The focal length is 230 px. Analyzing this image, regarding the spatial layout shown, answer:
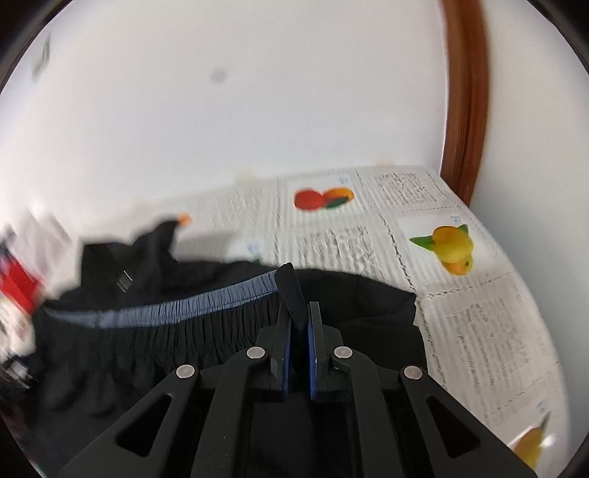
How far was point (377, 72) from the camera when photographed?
0.23m

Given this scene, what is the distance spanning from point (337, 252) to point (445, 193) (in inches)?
7.54

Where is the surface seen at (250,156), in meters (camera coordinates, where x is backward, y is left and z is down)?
(-0.328, 0.077, -0.145)

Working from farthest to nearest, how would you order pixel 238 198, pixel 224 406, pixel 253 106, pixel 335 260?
1. pixel 238 198
2. pixel 253 106
3. pixel 335 260
4. pixel 224 406

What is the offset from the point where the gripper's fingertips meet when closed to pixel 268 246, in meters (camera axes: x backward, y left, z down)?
(-0.117, 0.035, -0.040)

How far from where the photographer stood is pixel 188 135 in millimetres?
292

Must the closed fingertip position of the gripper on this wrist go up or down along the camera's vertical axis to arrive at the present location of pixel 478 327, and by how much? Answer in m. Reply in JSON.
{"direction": "down", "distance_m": 0.029}

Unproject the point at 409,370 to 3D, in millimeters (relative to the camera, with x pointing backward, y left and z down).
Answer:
(-64, -37, 41)

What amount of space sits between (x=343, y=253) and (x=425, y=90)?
28.5 centimetres

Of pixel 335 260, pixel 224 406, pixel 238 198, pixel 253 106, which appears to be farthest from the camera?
pixel 238 198

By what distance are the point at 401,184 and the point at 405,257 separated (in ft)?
0.46

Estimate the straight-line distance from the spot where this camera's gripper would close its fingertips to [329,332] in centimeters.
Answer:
3.8

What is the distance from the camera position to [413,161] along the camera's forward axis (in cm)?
33.3

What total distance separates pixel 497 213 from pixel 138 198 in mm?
635

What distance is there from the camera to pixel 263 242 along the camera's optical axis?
0.830 ft

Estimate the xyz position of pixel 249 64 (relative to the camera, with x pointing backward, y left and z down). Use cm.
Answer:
(-22.7, 6.9, -25.0)

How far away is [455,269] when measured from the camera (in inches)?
7.32

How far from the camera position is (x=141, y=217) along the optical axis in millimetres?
347

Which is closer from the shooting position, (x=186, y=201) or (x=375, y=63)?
(x=375, y=63)

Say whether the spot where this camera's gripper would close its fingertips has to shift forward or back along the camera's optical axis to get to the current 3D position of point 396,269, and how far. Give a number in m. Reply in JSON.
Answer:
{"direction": "forward", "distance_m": 0.070}

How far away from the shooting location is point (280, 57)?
8.80 inches

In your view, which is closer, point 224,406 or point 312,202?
point 224,406

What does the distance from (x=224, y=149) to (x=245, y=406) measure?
345mm

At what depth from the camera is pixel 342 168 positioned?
345mm

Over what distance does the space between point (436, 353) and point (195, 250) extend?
274 mm

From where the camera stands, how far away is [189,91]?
0.798 ft

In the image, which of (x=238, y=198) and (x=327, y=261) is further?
(x=238, y=198)
